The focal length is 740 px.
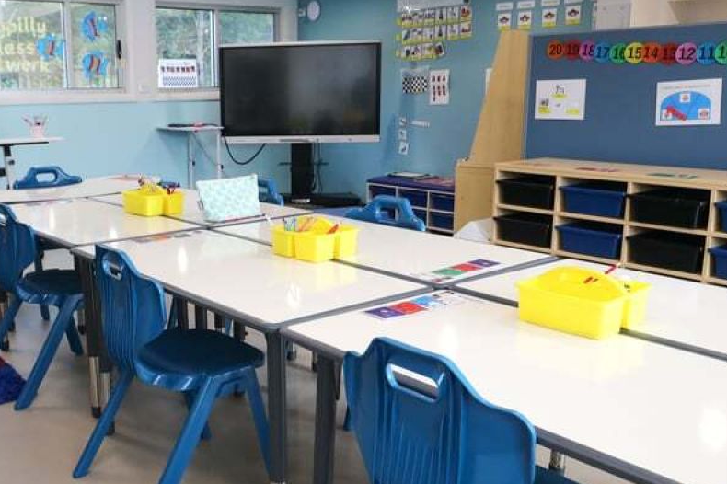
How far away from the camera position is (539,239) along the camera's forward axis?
4.59 m

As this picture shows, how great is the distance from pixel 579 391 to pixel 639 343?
344 mm

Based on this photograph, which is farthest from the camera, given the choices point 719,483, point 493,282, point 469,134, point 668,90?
point 469,134

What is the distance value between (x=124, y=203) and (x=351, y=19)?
178 inches

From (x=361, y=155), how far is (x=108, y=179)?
3.43m

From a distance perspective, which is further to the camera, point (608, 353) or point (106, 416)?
point (106, 416)

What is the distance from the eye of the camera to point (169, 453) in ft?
8.68

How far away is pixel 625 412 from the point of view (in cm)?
137

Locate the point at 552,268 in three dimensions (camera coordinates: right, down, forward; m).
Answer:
(0.56, 0.08, 2.39)

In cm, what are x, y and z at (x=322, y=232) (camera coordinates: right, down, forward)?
(-15, -3, 252)

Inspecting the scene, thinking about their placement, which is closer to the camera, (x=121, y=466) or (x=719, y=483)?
(x=719, y=483)

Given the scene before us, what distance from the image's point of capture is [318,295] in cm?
206

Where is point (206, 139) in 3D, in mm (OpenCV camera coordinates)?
(-1617, -1048, 7428)

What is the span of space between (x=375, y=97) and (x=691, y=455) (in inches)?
221

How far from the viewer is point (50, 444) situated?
2631mm

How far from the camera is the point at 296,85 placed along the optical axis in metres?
6.68

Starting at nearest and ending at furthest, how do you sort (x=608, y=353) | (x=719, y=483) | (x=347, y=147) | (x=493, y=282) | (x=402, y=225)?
(x=719, y=483)
(x=608, y=353)
(x=493, y=282)
(x=402, y=225)
(x=347, y=147)

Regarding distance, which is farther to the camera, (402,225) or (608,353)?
(402,225)

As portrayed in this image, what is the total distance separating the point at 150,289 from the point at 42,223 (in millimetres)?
1259

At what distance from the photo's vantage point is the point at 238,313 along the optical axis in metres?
1.87

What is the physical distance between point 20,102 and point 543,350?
5.75m

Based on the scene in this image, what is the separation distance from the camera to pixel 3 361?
339 centimetres

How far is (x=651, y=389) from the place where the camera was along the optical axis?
4.86 ft
